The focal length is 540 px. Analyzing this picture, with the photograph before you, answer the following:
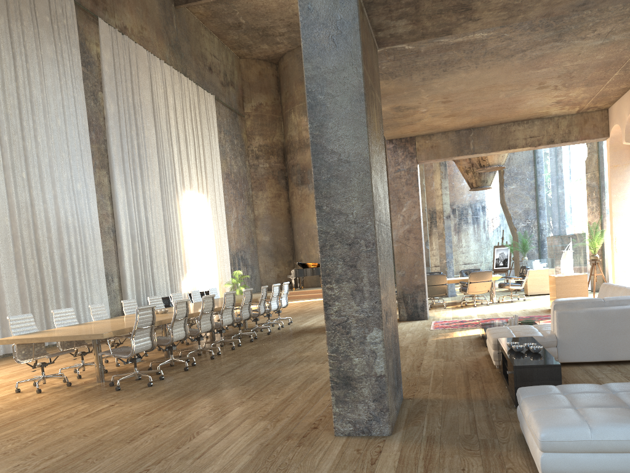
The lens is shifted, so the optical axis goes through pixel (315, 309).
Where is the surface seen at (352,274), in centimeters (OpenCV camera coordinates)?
(28, -27, 407)

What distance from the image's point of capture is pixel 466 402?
4.87 meters

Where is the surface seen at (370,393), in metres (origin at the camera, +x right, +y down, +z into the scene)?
(0.43, 0.64, 4.13)

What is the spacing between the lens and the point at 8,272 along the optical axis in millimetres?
11334

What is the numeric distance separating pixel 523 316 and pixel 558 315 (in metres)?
4.97

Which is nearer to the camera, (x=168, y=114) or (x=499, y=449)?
(x=499, y=449)

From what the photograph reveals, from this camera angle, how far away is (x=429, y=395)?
522 cm

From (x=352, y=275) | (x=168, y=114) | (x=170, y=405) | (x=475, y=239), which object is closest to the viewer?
(x=352, y=275)

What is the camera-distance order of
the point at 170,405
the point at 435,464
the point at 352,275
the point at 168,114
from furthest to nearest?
the point at 168,114
the point at 170,405
the point at 352,275
the point at 435,464

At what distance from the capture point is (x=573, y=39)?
6.68 meters

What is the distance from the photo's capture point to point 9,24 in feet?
38.8

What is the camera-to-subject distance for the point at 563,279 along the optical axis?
35.6 ft

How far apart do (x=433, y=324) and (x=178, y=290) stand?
409 inches

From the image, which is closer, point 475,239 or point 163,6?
point 163,6

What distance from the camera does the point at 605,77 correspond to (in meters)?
8.34

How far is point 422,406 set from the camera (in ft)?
15.9

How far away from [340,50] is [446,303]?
11.9 metres

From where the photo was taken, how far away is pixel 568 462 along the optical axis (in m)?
2.91

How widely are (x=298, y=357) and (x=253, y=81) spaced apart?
21.7 metres

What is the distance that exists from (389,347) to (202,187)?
17.8 metres

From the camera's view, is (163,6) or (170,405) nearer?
(170,405)

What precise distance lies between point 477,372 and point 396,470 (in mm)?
2958

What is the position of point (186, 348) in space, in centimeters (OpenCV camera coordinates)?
(-243, 74, 1020)
